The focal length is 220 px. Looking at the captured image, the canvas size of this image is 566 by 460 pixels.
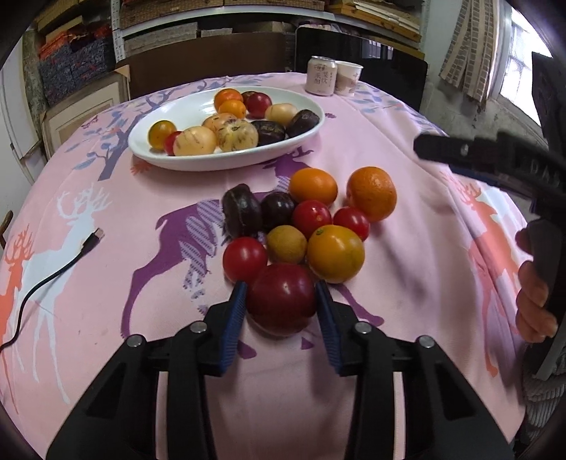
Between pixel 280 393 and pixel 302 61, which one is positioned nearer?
pixel 280 393

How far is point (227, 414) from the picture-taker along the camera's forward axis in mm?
87

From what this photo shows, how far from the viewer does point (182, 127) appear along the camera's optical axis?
267 mm

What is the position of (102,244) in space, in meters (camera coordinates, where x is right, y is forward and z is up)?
(-0.160, 0.148, -0.010)

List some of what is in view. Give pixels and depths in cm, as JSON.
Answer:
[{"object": "big dark red plum", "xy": [281, 299], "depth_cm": 10.1}, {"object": "orange", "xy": [371, 193], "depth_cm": 15.4}, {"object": "white oval plate", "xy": [226, 161], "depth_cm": 17.5}, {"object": "red tomato", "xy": [244, 259], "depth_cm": 12.6}, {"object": "yellow-orange tomato", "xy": [335, 253], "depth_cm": 12.2}]

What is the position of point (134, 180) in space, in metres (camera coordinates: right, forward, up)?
(-0.165, 0.201, 0.060)

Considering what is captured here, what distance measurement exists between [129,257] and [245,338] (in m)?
0.113

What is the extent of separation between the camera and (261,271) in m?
0.118

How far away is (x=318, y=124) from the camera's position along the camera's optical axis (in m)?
0.212

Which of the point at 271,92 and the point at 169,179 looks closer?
the point at 169,179

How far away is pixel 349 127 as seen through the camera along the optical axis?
30.1cm

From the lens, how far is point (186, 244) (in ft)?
0.514

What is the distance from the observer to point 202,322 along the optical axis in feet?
0.259

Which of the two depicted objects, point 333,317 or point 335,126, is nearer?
point 333,317

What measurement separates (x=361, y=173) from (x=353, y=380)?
14.8 centimetres

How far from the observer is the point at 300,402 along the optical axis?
95 millimetres

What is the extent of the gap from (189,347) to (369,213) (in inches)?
5.94

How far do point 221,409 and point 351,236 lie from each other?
0.129m
